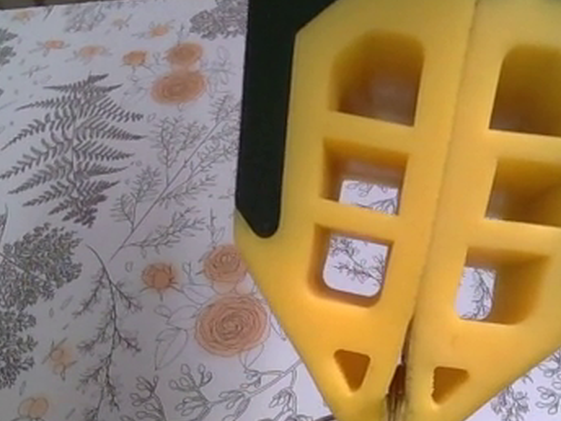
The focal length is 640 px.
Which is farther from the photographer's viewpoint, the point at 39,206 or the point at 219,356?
the point at 39,206

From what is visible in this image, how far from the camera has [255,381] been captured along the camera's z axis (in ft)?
1.030

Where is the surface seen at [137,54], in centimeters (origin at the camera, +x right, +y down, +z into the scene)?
(-11.1, -12.2, 52.3)

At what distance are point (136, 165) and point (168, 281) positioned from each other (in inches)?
4.08

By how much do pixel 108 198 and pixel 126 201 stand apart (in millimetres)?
13

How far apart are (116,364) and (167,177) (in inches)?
5.36

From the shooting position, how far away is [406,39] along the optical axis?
0.251ft

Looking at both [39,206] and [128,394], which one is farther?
[39,206]

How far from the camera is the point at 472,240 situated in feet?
0.259

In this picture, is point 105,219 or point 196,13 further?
point 196,13

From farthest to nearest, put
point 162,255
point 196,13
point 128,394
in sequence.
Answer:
point 196,13
point 162,255
point 128,394

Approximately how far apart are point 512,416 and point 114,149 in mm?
308

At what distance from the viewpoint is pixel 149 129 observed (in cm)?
45.8

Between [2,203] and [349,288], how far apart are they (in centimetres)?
23.7

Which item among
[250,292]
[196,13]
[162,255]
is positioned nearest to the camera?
[250,292]

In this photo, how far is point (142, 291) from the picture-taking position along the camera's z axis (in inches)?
14.26

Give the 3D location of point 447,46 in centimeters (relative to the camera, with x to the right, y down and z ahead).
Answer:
(2.0, -1.9, 7.5)

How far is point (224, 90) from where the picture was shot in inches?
18.82

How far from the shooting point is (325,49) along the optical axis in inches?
3.12

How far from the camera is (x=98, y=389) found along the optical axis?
324 mm

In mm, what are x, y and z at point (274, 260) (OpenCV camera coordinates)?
(-1, 7, 86)

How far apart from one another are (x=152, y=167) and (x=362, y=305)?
0.362m

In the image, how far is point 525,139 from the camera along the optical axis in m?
0.075
